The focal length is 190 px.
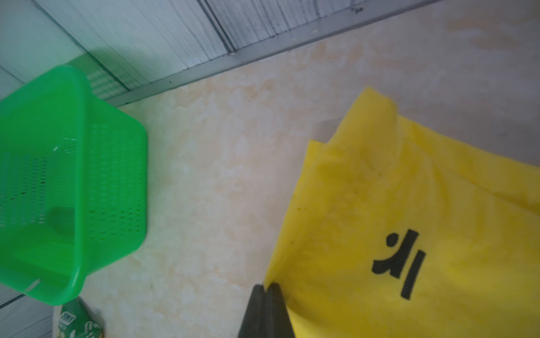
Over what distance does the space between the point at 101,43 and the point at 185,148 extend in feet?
0.51

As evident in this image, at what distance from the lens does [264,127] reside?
0.729 ft

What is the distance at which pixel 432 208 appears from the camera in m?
0.14

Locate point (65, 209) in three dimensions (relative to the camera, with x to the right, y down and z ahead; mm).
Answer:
(-400, 61, 375)

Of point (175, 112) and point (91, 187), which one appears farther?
point (175, 112)

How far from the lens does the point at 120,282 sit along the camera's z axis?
0.32 meters

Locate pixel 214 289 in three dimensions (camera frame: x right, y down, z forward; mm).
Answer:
(-67, 135, 243)

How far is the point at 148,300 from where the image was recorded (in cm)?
29.1

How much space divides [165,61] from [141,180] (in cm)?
16.3

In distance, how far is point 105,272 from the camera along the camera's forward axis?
33.5 centimetres

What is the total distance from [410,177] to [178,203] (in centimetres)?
27.0

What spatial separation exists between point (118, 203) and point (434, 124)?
35.6cm

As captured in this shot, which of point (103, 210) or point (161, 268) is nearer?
point (103, 210)

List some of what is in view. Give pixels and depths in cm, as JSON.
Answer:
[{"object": "black logo", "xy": [400, 263], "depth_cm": 14.2}]

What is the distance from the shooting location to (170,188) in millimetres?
278

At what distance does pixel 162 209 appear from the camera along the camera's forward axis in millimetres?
284

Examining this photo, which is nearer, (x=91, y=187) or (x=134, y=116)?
(x=91, y=187)

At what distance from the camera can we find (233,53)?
24.4 cm
